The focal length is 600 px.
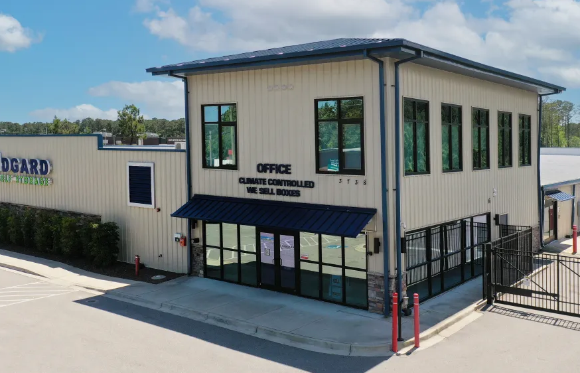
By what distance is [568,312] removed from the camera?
46.9 feet

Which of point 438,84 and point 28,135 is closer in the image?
point 438,84

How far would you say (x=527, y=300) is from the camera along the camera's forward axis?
1600 centimetres

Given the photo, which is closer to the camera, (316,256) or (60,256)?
(316,256)

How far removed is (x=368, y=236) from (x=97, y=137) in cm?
1165

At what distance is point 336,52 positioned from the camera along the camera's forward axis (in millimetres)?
14297

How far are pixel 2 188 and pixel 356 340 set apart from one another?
19622 mm

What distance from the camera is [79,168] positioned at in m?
22.4

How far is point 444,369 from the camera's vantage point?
11.4 meters

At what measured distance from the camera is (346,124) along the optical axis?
15.2m

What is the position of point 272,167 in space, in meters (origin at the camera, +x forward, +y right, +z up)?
(16.71, -0.49, 0.53)

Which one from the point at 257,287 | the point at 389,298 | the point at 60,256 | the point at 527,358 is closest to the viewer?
the point at 527,358

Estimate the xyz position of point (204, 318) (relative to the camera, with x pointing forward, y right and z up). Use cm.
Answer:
(1480, -213, -328)

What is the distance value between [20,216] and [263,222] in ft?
43.8

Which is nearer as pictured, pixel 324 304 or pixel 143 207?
pixel 324 304

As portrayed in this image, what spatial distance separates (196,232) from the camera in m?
18.9

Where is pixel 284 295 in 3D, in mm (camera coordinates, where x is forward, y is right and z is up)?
(16514, -157, -3016)

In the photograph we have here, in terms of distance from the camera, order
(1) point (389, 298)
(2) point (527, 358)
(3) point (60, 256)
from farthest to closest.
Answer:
(3) point (60, 256) → (1) point (389, 298) → (2) point (527, 358)

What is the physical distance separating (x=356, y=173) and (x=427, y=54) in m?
3.40

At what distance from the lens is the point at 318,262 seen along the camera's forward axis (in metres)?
15.9

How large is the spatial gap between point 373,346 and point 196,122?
30.4 ft

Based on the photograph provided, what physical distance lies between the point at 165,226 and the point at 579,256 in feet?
50.3

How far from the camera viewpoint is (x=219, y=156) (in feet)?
59.2
